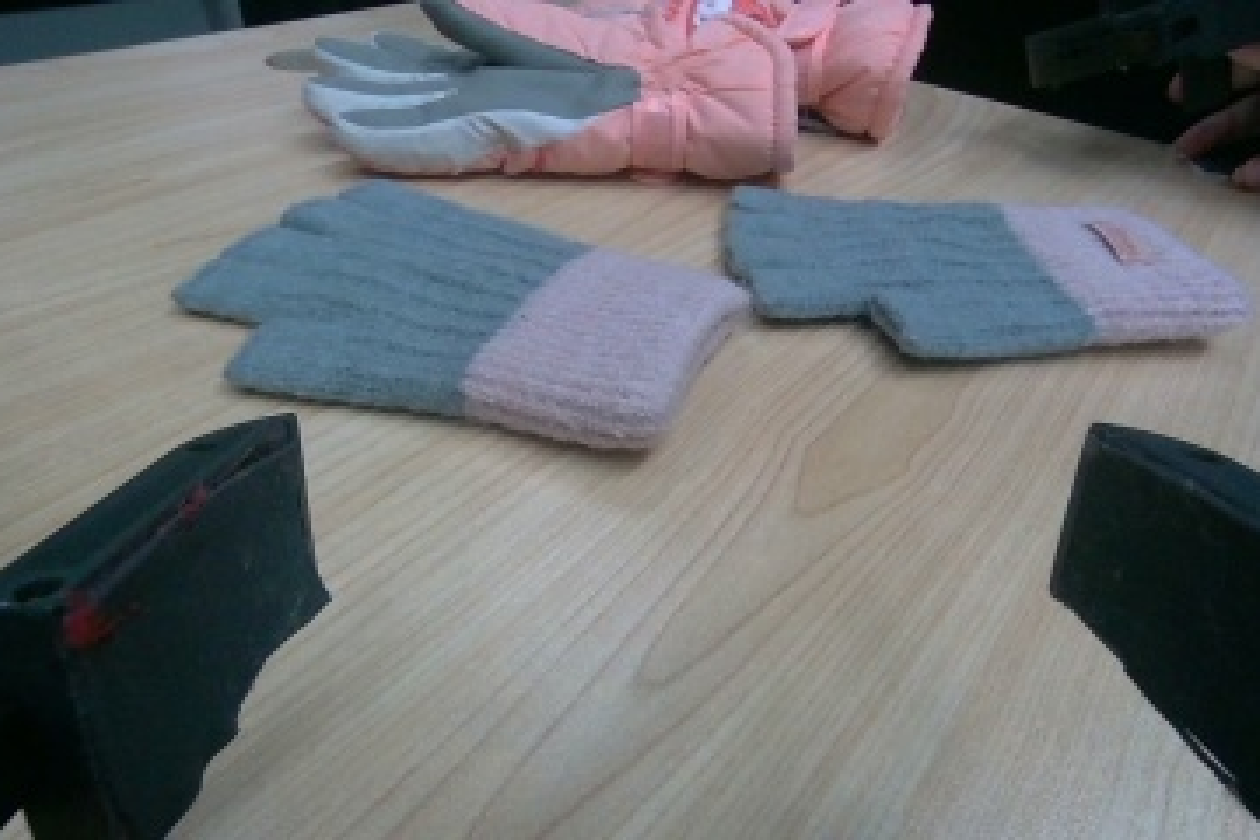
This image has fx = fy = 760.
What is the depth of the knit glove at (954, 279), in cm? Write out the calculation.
Actual span: about 16.0 cm
Opposite edges: (730, 266), (1244, 296)
Span in the image = sqrt((1244 - 730)^2 + (296 - 266)^2) = 515 px
Depth = focal length * actual span / span in the image = 760 * 16.0 / 515 = 23.6 cm
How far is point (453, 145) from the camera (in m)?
0.30
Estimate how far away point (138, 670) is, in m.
0.06
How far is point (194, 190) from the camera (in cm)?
29.4
